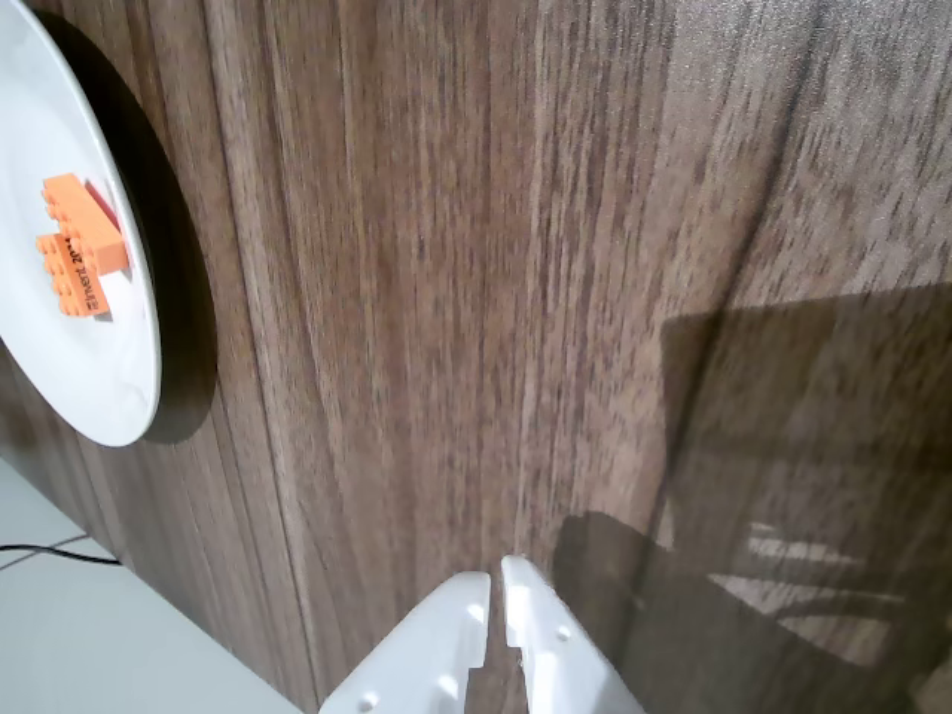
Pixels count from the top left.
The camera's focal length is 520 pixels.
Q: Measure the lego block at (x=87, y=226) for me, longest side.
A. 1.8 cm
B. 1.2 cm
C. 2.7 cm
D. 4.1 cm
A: D
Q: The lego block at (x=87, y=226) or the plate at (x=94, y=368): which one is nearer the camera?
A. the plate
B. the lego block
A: B
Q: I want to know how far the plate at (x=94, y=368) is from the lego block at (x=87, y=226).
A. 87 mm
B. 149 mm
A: A
